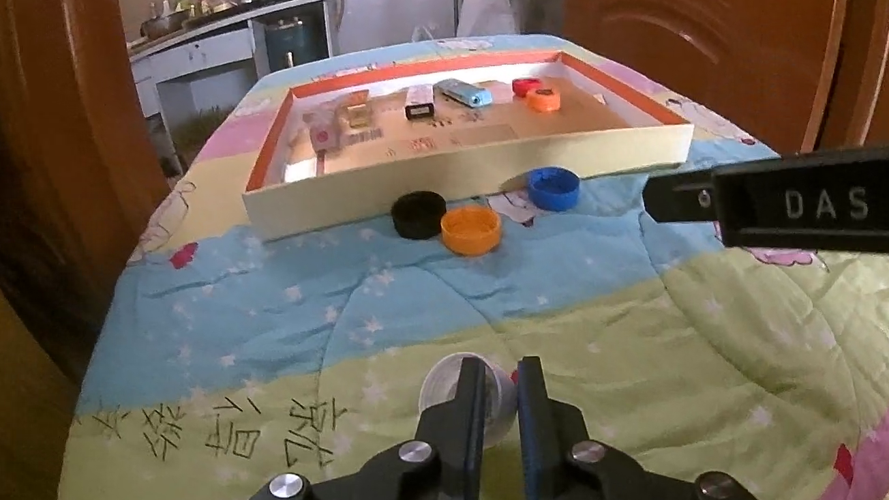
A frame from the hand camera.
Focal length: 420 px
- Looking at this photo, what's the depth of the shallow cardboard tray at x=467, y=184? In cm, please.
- 24.5 cm from the camera.
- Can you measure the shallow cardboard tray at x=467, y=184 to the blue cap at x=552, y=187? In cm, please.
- About 5.3 cm.
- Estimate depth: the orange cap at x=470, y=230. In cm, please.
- The orange cap at x=470, y=230 sits about 21.7 cm away.
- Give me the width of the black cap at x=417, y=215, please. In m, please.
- 0.029 m wide.
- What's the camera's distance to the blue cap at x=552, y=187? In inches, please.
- 10.1 in from the camera.
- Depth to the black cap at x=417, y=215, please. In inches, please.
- I'd say 8.9 in.
